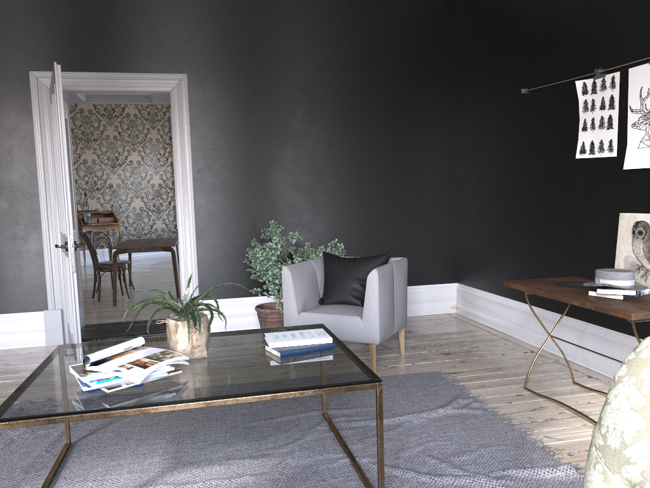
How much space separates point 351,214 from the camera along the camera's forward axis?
590cm

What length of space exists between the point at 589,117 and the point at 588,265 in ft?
3.49

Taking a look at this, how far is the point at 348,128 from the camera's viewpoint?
5814 mm

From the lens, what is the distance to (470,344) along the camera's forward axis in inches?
193

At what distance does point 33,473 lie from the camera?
2.75 meters

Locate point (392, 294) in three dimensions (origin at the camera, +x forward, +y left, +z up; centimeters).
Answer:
(418, -50, -29)

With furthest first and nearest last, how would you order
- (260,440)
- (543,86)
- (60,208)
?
(60,208)
(543,86)
(260,440)

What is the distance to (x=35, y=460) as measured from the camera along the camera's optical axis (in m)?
2.88

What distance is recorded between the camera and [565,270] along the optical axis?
438 cm

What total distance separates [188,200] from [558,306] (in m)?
3.49

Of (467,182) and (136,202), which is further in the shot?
(136,202)

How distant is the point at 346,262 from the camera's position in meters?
4.47

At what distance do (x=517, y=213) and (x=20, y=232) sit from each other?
4537 mm

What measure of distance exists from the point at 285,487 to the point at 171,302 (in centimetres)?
99

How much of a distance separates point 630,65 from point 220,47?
11.8 feet

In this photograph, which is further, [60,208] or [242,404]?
[60,208]

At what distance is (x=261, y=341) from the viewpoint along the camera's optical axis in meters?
2.94

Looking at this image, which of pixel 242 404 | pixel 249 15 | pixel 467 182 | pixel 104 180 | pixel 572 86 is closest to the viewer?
pixel 242 404

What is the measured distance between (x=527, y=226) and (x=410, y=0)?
272 cm

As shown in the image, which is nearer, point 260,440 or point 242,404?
point 260,440

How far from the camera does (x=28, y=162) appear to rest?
5.18 m

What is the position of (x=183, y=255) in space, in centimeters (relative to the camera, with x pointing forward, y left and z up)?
(555, 140, 0)

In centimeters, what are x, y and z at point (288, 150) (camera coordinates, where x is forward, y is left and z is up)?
(570, 37, 106)
